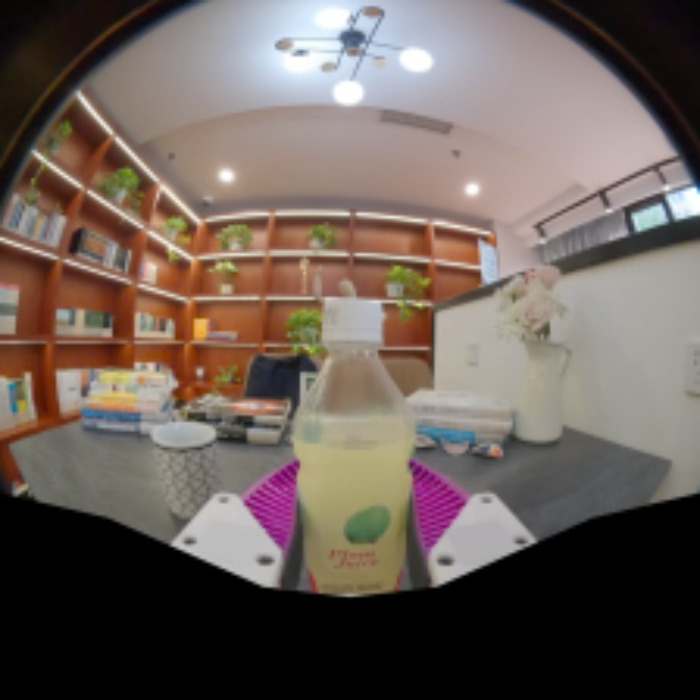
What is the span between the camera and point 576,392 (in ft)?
1.582

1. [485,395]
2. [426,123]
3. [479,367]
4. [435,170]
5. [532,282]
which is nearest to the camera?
[532,282]

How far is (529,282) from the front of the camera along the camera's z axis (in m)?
0.499

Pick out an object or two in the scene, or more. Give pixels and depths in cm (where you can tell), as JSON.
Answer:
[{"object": "grey table", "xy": [595, 485]}, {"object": "branching ceiling lamp", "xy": [339, 45]}, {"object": "white cap", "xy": [354, 323]}, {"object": "small white patterned cup", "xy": [185, 470], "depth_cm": 21.3}]

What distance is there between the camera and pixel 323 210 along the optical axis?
240.8 cm

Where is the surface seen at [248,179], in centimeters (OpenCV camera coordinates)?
(-94.5, -154.4, 201.4)

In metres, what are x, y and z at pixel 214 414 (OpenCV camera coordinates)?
(-0.286, 0.136, 0.506)

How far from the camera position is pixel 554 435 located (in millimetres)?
422

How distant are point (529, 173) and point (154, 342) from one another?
3.506 m

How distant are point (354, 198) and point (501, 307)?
93.53 inches

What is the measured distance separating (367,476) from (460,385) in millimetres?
1196

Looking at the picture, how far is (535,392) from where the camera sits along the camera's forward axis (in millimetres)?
455

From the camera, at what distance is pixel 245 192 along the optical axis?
2.221m

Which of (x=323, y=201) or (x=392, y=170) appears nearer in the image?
(x=392, y=170)

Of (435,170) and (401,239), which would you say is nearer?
(435,170)

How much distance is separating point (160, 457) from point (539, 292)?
66.5 cm

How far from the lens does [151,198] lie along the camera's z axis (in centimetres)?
145.4

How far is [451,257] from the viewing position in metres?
2.694
